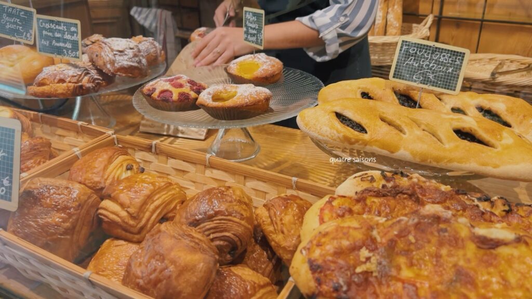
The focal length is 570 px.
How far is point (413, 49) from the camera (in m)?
0.79
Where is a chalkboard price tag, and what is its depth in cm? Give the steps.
Location: (429, 65)
Opposite edges: (394, 58), (464, 71)
Apparent size = √((464 − 394)² + (71 − 58)²) = 71 px
True size ≈ 9.8 cm
Depth = focal length × true size ÷ apparent size = 570 × 9.8 ÷ 71 = 78.7 cm
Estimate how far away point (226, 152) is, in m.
0.94
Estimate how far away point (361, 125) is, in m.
0.77
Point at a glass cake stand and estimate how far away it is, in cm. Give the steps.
Location: (237, 131)
Opposite edges: (141, 113), (316, 99)
Apparent size = √((316 − 141)² + (113 − 99)²) = 176 px
True size ≈ 29.6 cm
Depth = focal length × true size ÷ apparent size = 570 × 29.6 ÷ 176 = 95.9 cm
